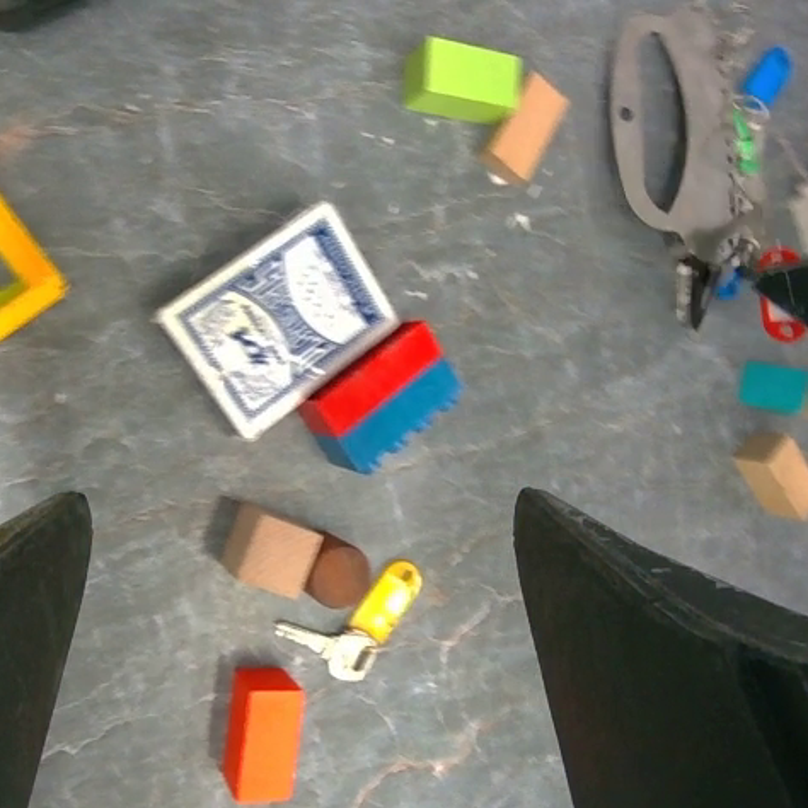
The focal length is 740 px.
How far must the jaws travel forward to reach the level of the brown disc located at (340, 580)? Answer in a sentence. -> The remaining forward travel before the fingers are even with the brown disc located at (340, 580) is 2.6 in.
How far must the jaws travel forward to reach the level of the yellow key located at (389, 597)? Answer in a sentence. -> The remaining forward travel before the fingers are even with the yellow key located at (389, 597) is 3.0 in.
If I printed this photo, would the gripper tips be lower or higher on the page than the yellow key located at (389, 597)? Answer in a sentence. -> The gripper tips are higher in the photo.
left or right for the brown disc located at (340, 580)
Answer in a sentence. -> Aligning the TCP with the brown disc located at (340, 580) requires a shift to the right.
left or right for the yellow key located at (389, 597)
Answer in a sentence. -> Relative to my fingers, the yellow key located at (389, 597) is on my right.
